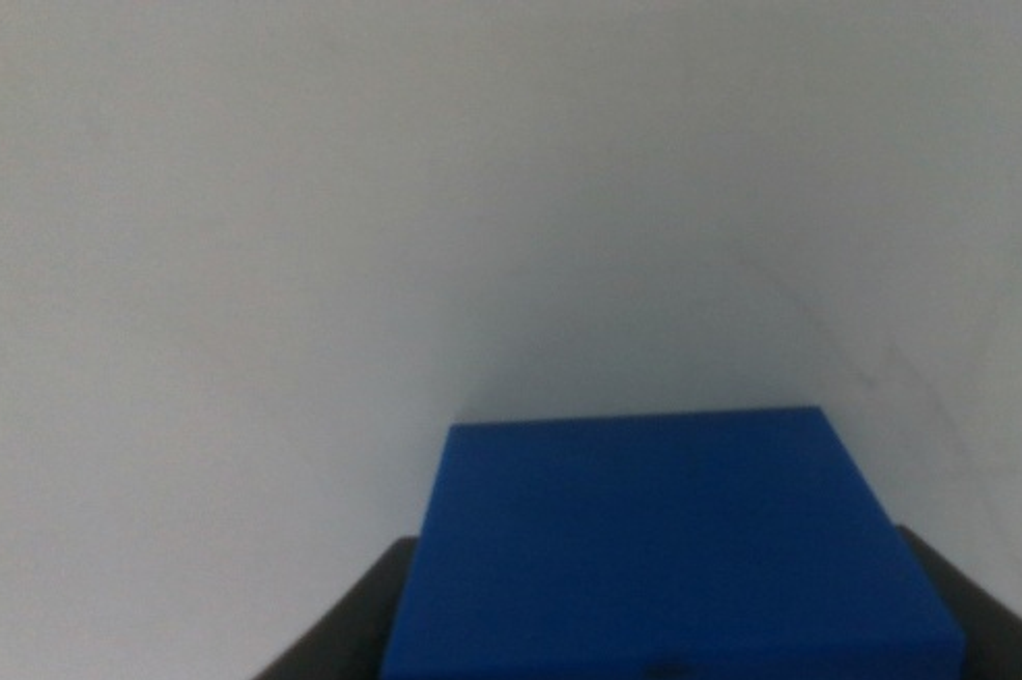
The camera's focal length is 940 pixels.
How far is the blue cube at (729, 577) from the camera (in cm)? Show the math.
Physical size ≈ 5.5 cm
Endpoints: (409, 577), (925, 577)
Size in pixels = 925 − 409 = 516 px
Distance from the camera = focal length × physical size / size in pixels = 940 × 5.5 / 516 = 10.0 cm
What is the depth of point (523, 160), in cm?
11.6
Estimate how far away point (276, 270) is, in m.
0.116
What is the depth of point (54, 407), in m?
0.119
